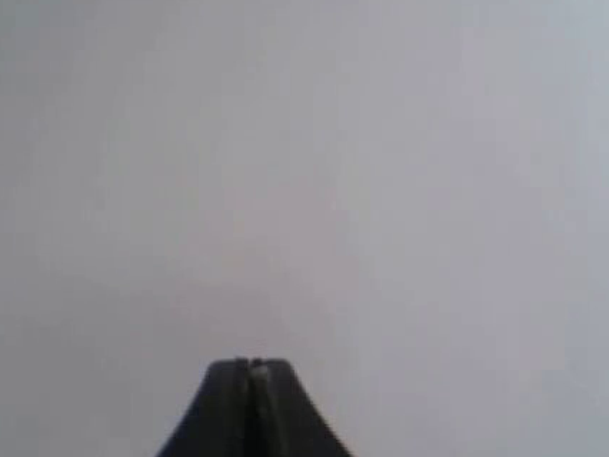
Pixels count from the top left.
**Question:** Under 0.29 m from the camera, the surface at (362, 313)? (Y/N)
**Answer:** N

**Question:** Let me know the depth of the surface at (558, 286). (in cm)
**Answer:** 38.3 cm

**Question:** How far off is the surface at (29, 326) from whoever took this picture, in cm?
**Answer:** 37.3 cm

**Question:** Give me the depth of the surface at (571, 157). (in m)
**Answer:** 0.385 m

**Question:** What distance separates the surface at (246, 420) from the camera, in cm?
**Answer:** 9.5 cm

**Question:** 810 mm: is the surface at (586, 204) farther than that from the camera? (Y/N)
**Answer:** N

